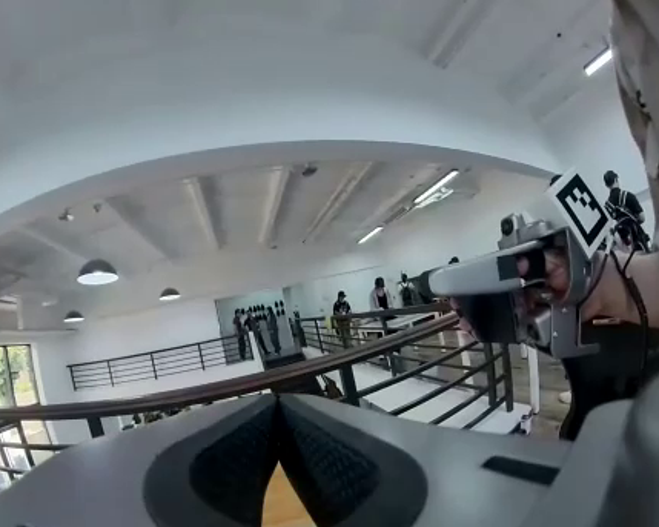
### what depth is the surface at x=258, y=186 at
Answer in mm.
4086mm

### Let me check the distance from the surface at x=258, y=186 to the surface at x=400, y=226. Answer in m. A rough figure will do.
4.57m

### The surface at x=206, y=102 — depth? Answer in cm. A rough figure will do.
108cm

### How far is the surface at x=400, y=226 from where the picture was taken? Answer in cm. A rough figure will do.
709cm

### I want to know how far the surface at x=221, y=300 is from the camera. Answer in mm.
6057mm

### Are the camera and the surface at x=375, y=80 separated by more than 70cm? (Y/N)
Y

